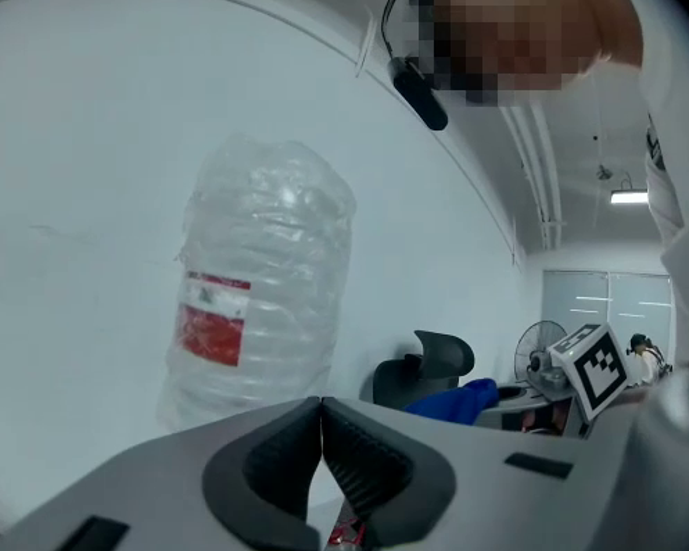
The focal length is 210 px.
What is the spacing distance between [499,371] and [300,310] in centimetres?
281.9

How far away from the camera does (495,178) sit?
1.802m

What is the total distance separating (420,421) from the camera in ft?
0.244

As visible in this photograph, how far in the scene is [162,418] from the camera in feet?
0.629

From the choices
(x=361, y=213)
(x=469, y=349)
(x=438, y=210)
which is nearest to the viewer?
(x=361, y=213)

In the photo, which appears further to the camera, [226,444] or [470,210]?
[470,210]

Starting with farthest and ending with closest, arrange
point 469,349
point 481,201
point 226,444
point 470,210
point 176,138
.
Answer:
point 481,201 > point 470,210 > point 469,349 > point 176,138 > point 226,444

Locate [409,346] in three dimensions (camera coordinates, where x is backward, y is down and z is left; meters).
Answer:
(-0.808, 0.281, -0.268)

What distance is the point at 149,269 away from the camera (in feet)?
1.002

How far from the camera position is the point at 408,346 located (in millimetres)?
804

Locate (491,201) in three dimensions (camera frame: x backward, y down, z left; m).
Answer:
(-1.627, -0.650, -1.276)

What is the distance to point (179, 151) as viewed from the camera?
1.112 feet

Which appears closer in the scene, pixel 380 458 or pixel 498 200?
pixel 380 458

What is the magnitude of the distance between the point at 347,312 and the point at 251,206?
0.453 metres

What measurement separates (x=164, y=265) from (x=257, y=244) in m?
0.279

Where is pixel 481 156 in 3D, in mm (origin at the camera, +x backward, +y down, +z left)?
(-1563, -1036, -1192)

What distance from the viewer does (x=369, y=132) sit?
692 mm

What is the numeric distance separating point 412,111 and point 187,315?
1212 mm

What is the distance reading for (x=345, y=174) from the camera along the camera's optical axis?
24.25 inches

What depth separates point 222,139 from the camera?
1.301ft

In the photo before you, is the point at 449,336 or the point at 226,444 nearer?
the point at 226,444

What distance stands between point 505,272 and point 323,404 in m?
2.443

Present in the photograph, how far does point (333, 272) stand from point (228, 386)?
187 mm
